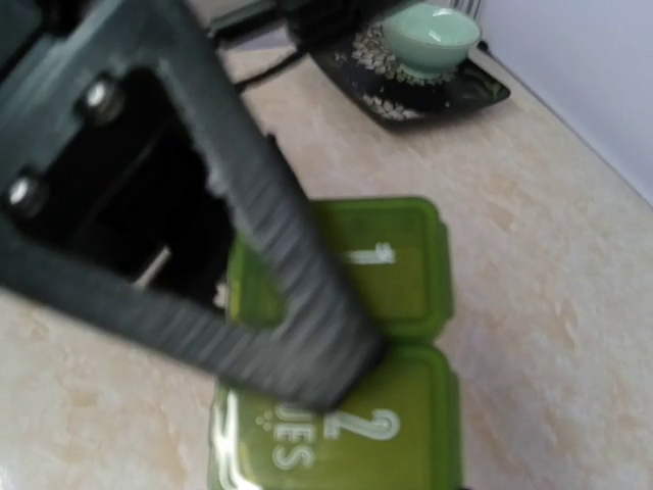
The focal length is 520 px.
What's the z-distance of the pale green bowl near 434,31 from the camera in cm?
Somewhere near 59.7 centimetres.
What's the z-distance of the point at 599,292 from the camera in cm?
Somewhere near 41.5 centimetres.
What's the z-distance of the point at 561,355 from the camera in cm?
Somewhere near 36.8 centimetres.
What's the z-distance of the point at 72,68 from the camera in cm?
Somewhere near 8.0 centimetres.
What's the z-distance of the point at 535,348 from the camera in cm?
Somewhere near 37.0 centimetres.
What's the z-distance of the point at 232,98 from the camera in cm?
Somewhere near 8.1 centimetres.
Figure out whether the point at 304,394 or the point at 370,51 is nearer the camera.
The point at 304,394 sits closer.
